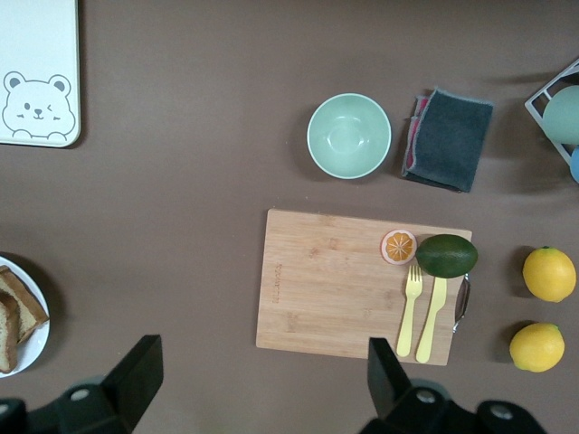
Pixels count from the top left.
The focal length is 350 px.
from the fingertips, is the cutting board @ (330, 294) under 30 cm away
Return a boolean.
False

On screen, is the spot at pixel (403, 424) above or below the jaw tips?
Below.

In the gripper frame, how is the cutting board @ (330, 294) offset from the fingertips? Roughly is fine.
8 cm to the right, 11 cm down, 40 cm forward.

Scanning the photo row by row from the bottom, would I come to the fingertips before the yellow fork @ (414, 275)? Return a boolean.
True.

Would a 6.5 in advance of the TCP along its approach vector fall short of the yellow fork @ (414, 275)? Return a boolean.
True

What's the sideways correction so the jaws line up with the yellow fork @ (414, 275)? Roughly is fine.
21 cm to the right.

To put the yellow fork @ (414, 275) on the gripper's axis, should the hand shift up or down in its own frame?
Down.

